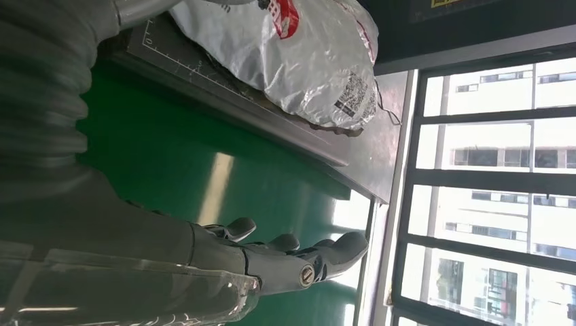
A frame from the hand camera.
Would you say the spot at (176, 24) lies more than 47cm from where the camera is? No
